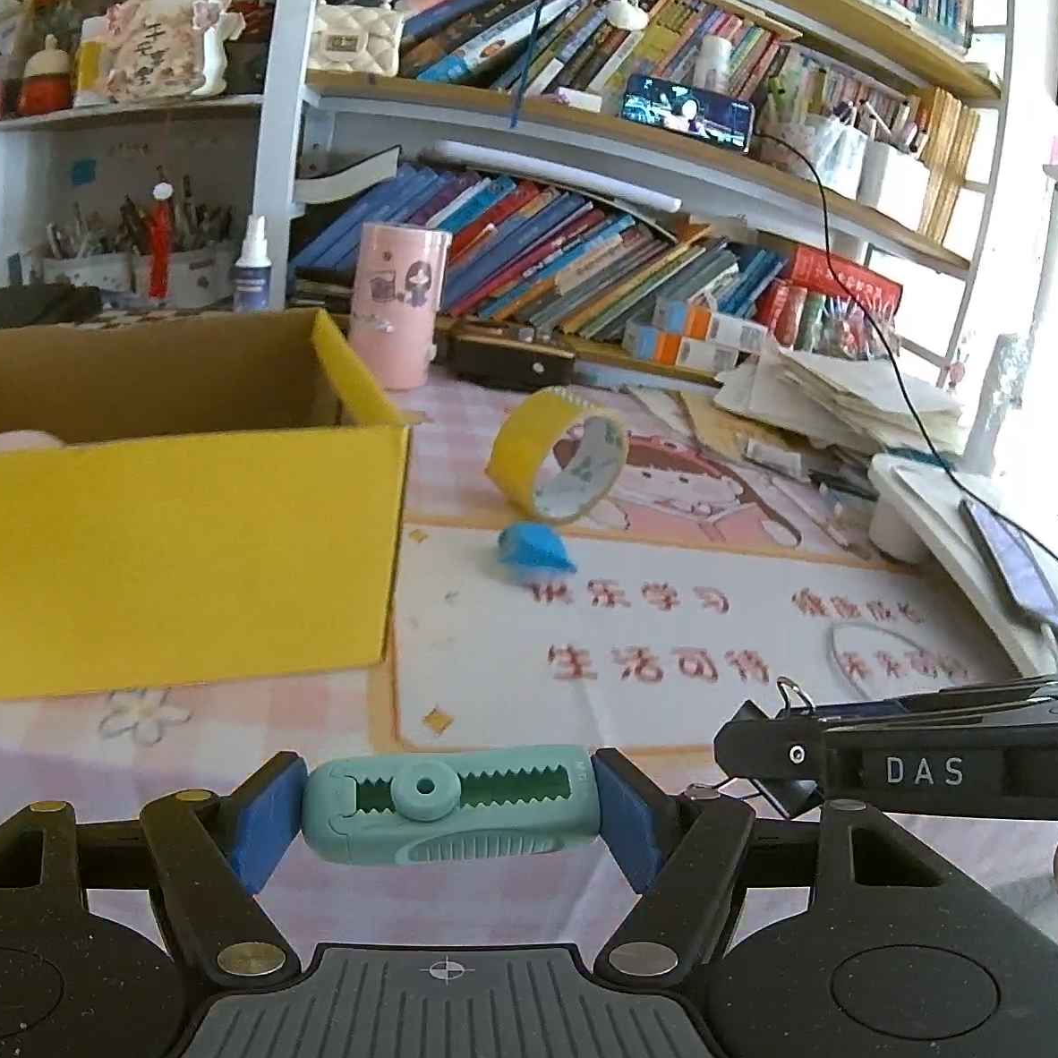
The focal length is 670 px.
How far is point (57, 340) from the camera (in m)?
0.345
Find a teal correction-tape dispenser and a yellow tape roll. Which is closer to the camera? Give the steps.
Teal correction-tape dispenser: pixel (503, 803), depth ≈ 13.4 cm
Yellow tape roll: pixel (538, 422), depth ≈ 41.5 cm
Compare the depths: 13.4 < 41.5
Closer to the camera: teal correction-tape dispenser
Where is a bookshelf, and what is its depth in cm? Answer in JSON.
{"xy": [339, 91], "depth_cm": 59.8}
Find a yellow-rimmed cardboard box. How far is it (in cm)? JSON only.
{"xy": [215, 524], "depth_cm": 23.8}
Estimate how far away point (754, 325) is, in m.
0.754
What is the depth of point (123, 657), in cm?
25.9
